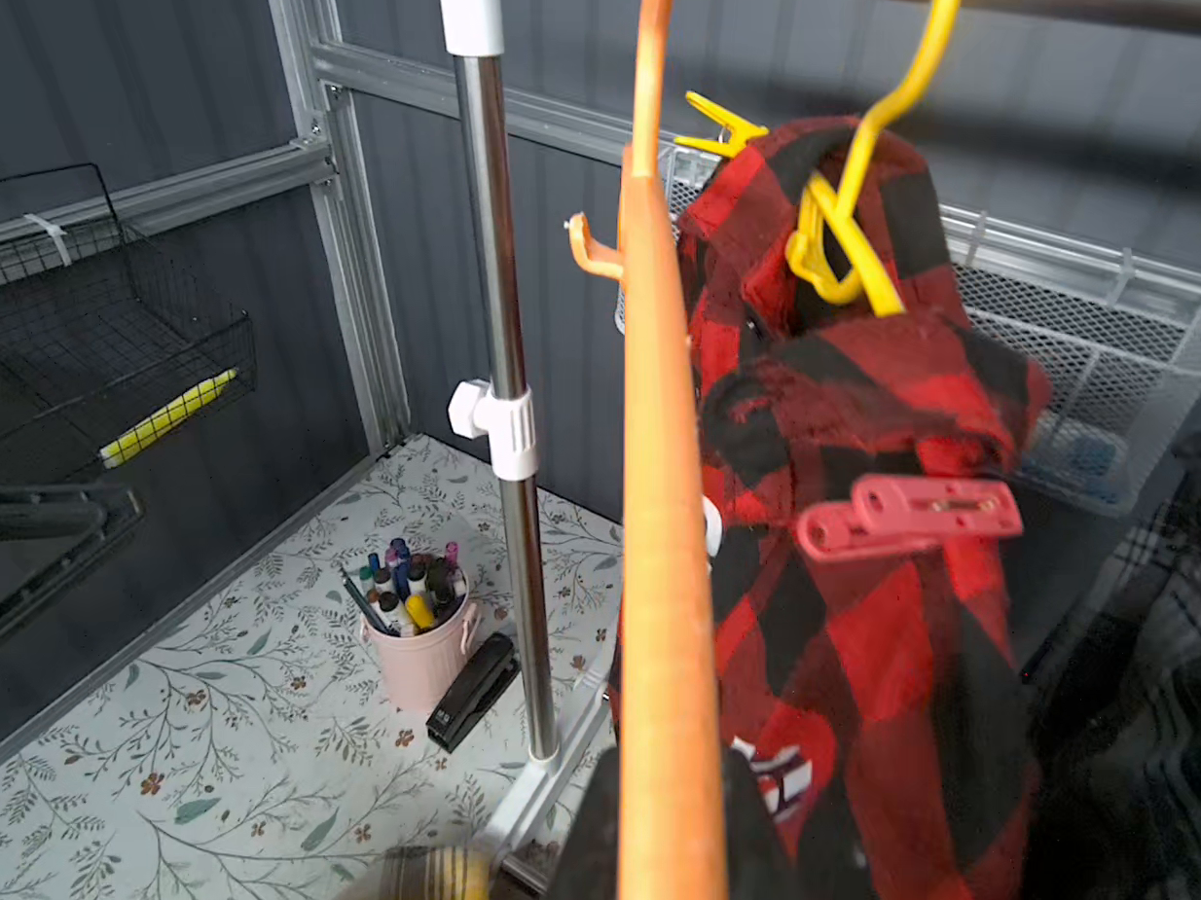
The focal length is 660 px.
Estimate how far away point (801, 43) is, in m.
0.479
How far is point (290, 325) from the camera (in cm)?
76.8
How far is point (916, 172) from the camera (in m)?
0.275
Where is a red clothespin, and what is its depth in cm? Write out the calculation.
Location: (901, 514)
Edge pixels: (903, 477), (911, 552)
Size in pixels = √((911 − 903)² + (552 − 477)²) = 75 px
Real size ≈ 1.8 cm
Distance = focal length × real size ÷ size in pixels = 660 × 1.8 ÷ 75 = 15.8 cm
